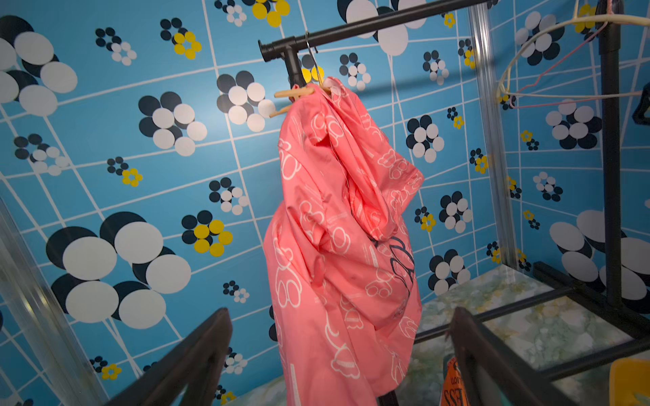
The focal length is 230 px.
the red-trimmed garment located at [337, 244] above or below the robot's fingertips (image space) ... Above.
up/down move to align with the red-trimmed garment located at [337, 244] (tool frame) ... Down: 78 mm.
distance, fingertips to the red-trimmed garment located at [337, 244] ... 162 mm.
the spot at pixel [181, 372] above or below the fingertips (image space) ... Below.
